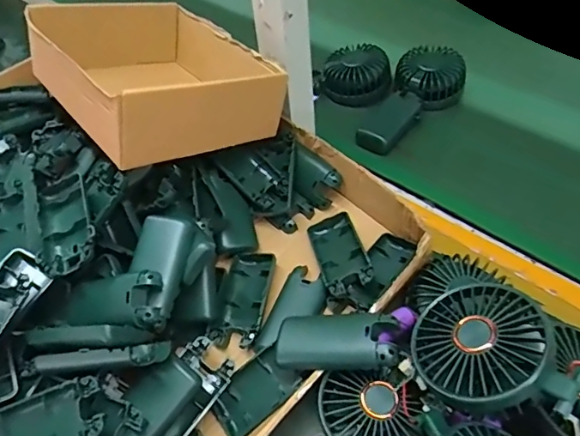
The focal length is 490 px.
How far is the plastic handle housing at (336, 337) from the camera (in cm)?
36.5
